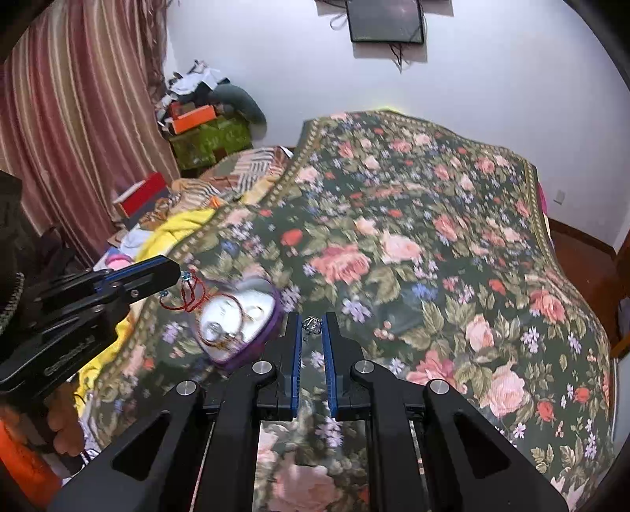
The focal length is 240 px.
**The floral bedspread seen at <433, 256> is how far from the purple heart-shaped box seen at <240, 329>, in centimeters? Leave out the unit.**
23.0

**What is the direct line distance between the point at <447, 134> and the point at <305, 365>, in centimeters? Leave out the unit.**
74.5

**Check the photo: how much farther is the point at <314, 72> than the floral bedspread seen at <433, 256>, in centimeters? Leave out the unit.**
91.4

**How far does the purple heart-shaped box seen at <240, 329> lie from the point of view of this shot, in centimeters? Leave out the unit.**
22.4

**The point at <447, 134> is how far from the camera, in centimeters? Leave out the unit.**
58.2

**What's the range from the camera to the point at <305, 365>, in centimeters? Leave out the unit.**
21.6

